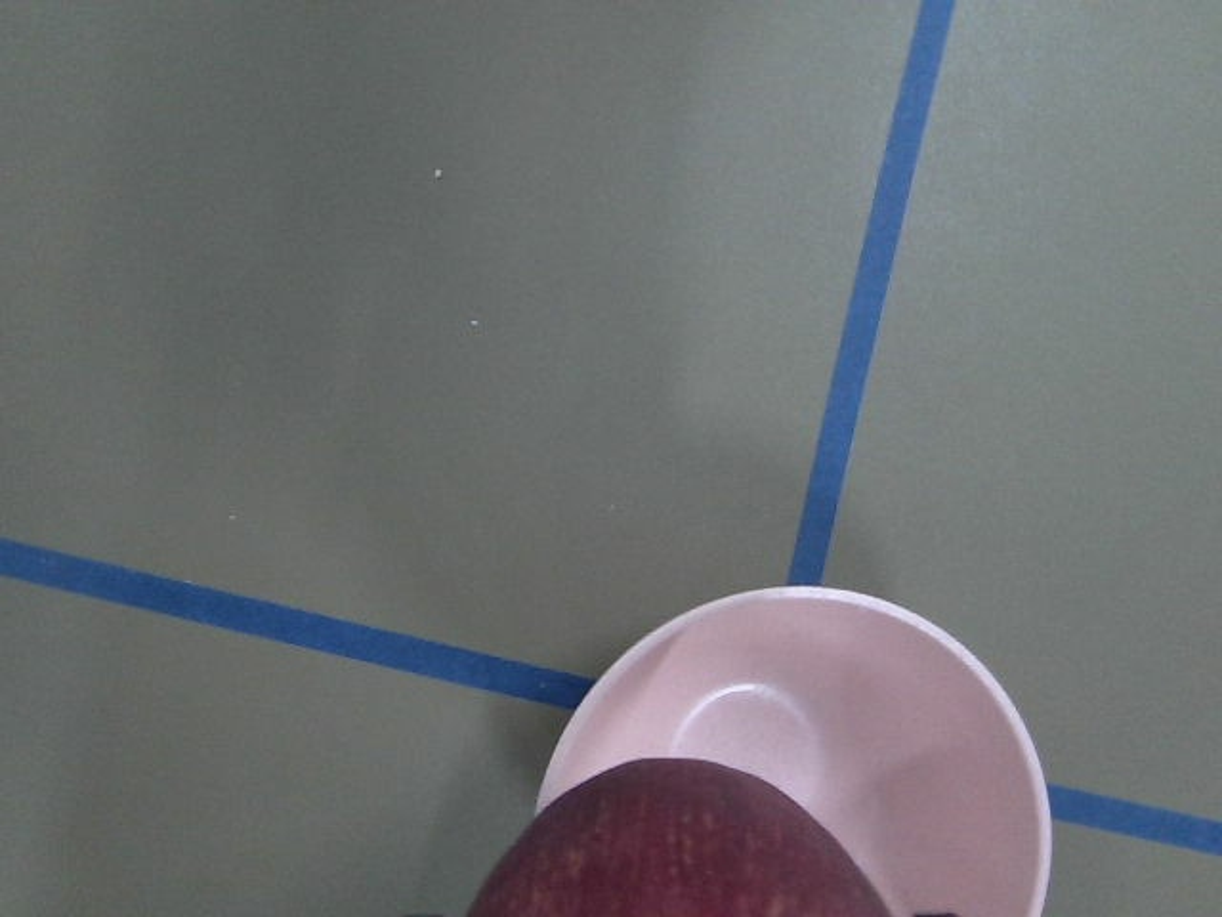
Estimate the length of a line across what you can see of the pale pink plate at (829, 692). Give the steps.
Actual size ~ 10.6 cm
Edge pixels: (608, 672), (1046, 805)
Size in pixels = sqrt((1046 - 608)**2 + (805 - 672)**2) = 458 px
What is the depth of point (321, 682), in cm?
25.0
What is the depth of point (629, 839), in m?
0.15
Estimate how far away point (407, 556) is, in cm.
25.2
